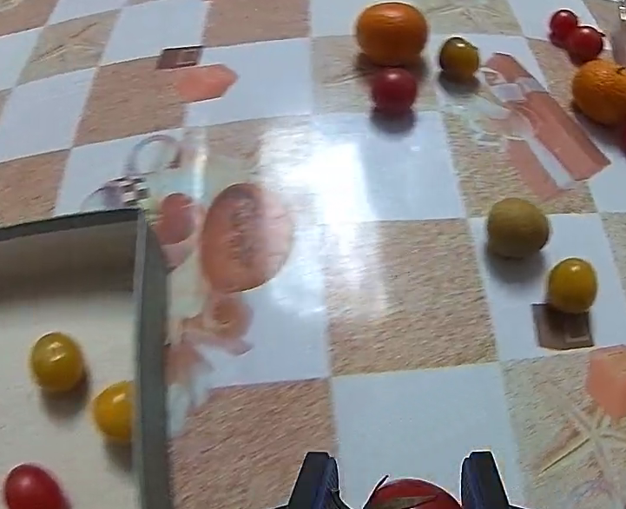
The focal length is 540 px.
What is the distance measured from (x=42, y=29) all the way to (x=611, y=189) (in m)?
0.379

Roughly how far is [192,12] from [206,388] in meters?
0.245

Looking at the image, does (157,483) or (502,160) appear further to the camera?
(502,160)

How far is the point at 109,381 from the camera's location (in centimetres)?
19.2

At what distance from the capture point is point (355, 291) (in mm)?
209

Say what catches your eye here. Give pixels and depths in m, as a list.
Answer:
- grey-walled tray (148, 345): 0.178 m
- checkered table (308, 223): 0.227 m
- greenish-brown round fruit (517, 228): 0.199 m
- yellow tomato (570, 286): 0.187 m

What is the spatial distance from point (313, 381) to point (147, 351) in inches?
2.41

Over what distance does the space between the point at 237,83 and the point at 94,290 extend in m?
0.132

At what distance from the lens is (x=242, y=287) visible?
213mm

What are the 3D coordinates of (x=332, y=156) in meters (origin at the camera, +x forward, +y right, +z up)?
(0.246, 0.008, 0.045)

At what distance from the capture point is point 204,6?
1.053ft

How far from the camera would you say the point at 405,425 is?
181 millimetres

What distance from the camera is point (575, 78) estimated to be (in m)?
0.250

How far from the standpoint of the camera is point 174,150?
255mm

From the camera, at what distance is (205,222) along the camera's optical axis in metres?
0.231

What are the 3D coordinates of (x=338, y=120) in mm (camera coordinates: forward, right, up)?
(258, 11, 66)

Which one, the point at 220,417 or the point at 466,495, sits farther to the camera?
the point at 220,417

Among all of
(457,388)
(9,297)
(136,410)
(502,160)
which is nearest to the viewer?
(136,410)
